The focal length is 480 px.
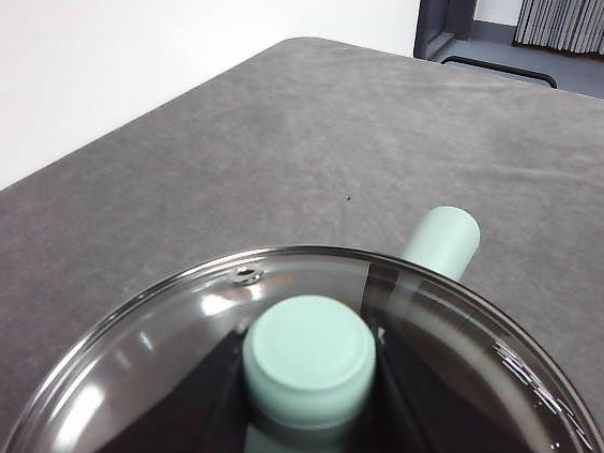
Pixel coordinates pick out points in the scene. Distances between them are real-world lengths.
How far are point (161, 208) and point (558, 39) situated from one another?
10.332 ft

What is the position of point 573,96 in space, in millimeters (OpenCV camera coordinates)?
(361, -172, 642)

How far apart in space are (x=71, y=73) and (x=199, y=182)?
0.173m

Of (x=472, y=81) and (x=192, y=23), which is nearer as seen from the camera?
(x=192, y=23)

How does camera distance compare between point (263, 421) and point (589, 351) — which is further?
point (589, 351)

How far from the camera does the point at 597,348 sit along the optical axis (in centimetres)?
33.6

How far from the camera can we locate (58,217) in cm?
44.2

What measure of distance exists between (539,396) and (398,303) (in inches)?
2.10

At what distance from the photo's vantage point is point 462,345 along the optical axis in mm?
165

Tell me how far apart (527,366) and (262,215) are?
0.317 metres

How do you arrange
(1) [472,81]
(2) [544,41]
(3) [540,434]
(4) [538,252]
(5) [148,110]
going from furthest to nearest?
(2) [544,41]
(1) [472,81]
(5) [148,110]
(4) [538,252]
(3) [540,434]

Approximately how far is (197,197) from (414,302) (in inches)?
12.88

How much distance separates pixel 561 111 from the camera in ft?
1.994

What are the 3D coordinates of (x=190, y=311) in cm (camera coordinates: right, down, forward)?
(-4.1, 3.1, 17.9)

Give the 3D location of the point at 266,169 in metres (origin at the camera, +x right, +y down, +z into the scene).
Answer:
(-0.037, -0.059, 0.505)

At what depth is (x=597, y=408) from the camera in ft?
0.991

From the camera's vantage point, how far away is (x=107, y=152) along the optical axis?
0.527 metres

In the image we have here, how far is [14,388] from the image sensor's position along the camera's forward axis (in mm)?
312

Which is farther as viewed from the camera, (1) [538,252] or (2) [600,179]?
(2) [600,179]

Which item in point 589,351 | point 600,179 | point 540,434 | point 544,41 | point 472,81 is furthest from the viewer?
point 544,41

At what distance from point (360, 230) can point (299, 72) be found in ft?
1.162

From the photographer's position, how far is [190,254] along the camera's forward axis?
40.6cm

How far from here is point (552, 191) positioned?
1.566ft
